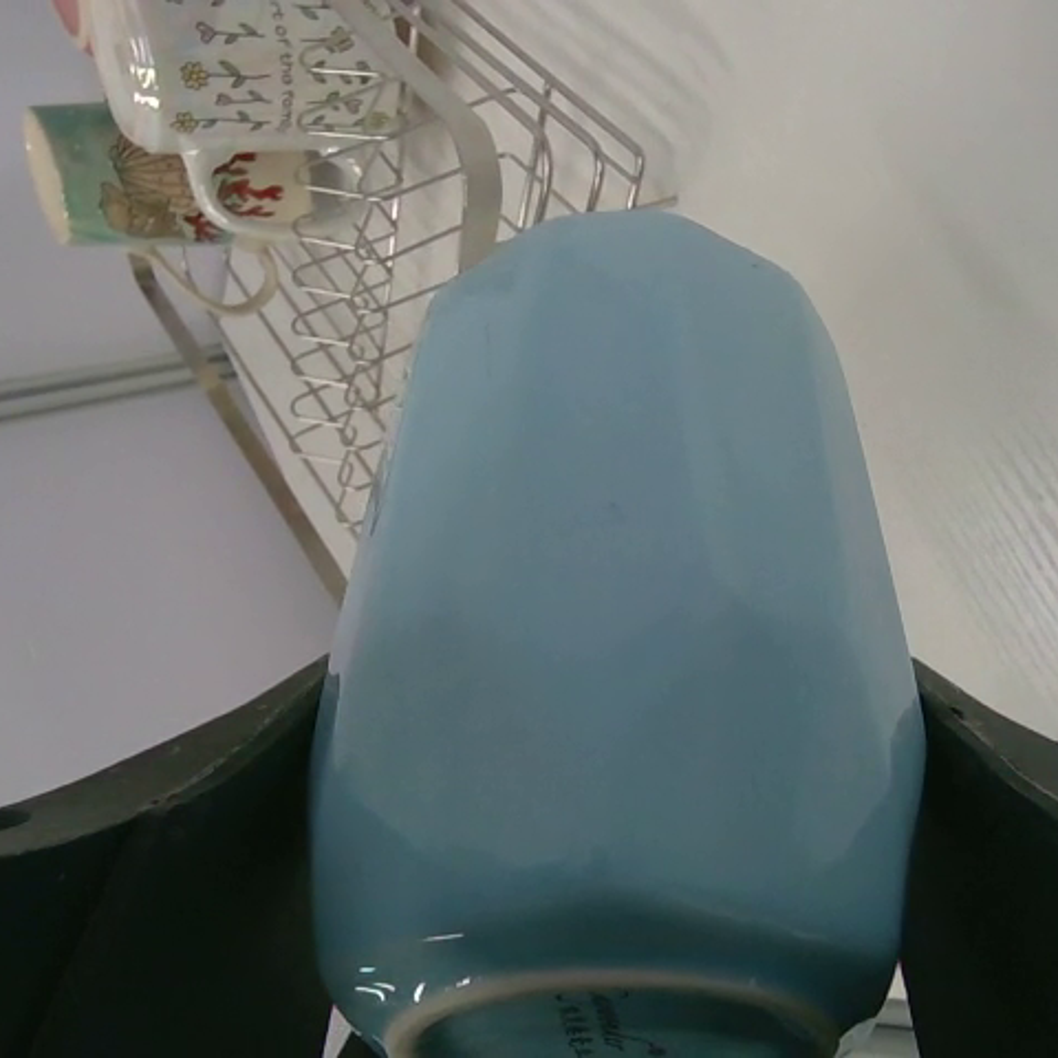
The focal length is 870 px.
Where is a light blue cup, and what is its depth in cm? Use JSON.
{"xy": [618, 765], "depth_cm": 8.1}
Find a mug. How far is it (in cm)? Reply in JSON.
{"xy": [109, 192], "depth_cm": 48.8}
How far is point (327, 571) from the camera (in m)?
0.503
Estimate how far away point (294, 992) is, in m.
0.103
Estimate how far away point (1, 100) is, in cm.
55.7
